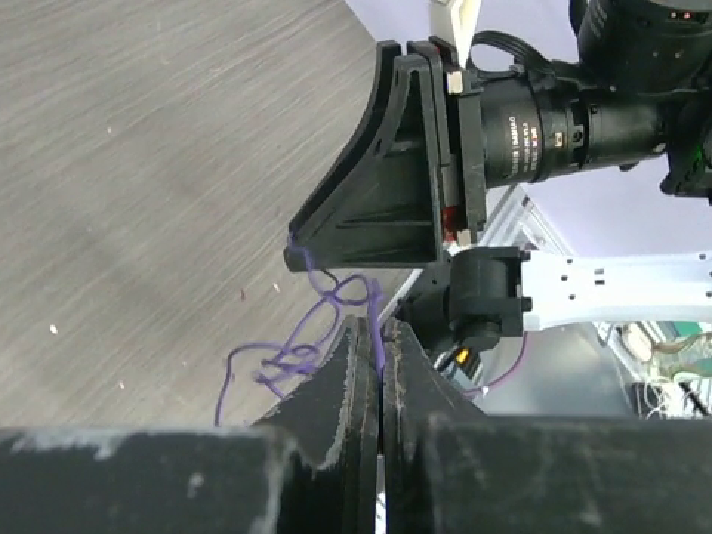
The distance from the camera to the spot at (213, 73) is 57.2cm.
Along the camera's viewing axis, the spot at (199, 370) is 47.6cm out.
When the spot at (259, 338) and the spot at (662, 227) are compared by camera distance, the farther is the spot at (662, 227).
